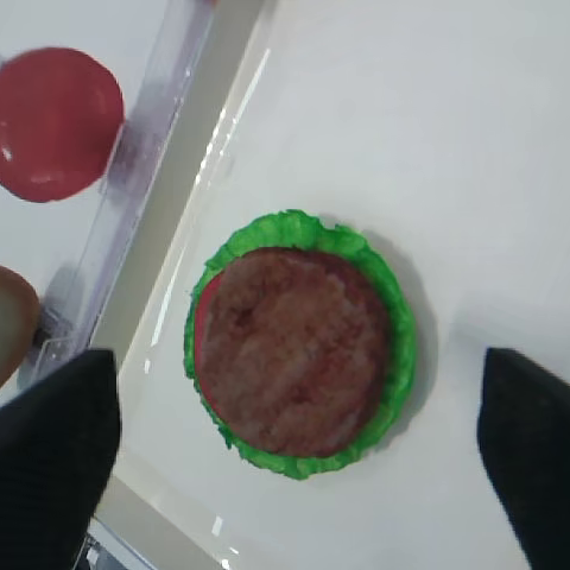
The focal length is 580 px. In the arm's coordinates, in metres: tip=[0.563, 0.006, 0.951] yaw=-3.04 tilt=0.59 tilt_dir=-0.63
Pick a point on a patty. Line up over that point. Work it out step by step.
Patty: at (293, 350)
Spot straight below the gripper: (446, 324)
Gap right in the image ≈ -0.054 m
Gap up in the image ≈ -0.011 m
Image right, in the arm's axes = (cos(yaw), sin(yaw)) = (cos(-3.04), sin(-3.04)) = (-0.995, -0.101)
Image up, in the arm's axes = (-sin(yaw), cos(yaw)) = (0.101, -0.995)
Move = gap right · image right + gap up · image up = -0.054 · (-0.995, -0.101) + (-0.011) · (0.101, -0.995) = (0.053, 0.016) m
New position = tip + move = (0.563, 0.006) + (0.053, 0.016) = (0.616, 0.022) m
Distance to move = √(0.053² + 0.016²) = 0.055 m
Lined up to begin with (within 0.02 m)? 0.055 ≥ 0.02, so no
